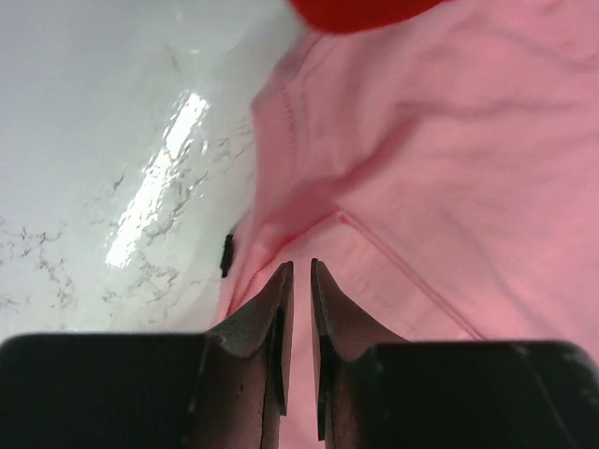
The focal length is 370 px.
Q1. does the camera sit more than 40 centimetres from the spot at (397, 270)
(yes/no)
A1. no

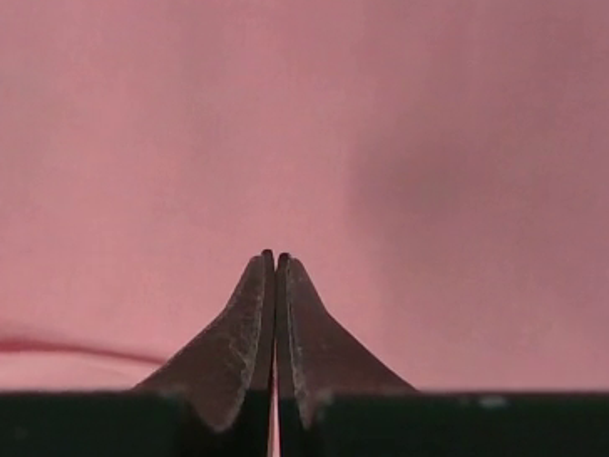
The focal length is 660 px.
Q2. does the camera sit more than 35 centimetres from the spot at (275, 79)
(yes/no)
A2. no

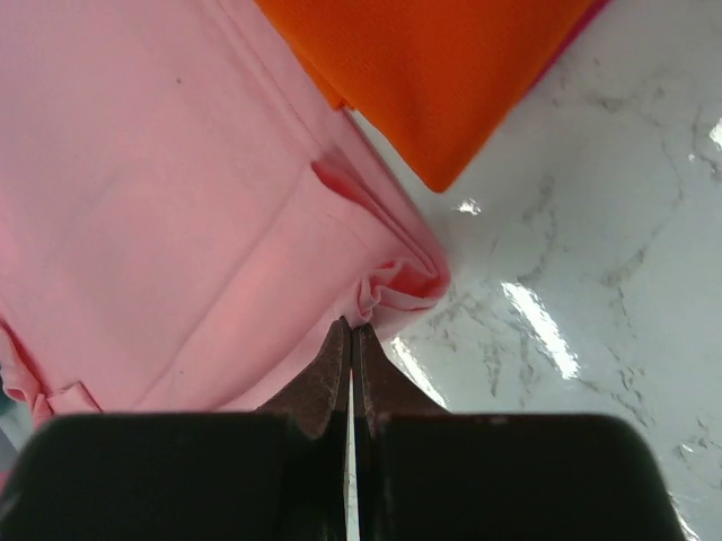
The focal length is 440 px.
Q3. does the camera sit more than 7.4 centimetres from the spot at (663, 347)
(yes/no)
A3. yes

